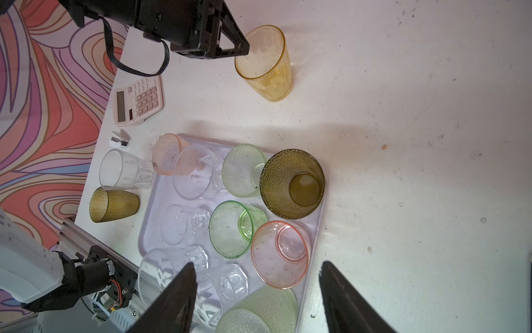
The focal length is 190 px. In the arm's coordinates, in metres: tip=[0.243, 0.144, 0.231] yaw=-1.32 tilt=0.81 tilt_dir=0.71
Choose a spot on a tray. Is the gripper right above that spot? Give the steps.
Tray: pixel (165, 197)
Going straight down, the gripper lands at: (312, 233)
Gap right in the picture ≈ -0.328 m
Gap up in the picture ≈ 0.064 m
Picture right, in the arm's axes = (cos(yaw), sin(yaw)) = (cos(-1.32), sin(-1.32)) = (0.248, -0.969)
Picture up, in the arm's axes = (-sin(yaw), cos(yaw)) = (0.969, 0.248)
Move = gap right × picture right + gap up × picture up = -0.328 × (0.248, -0.969) + 0.064 × (0.969, 0.248) = (-0.019, 0.334) m
New position = tip + move = (0.243, 0.144) + (-0.019, 0.334) = (0.224, 0.478) m
Length of the move = √((-0.019)² + 0.334²) = 0.335 m
Lined up (within 0.02 m)? 0.335 ≥ 0.02, so no
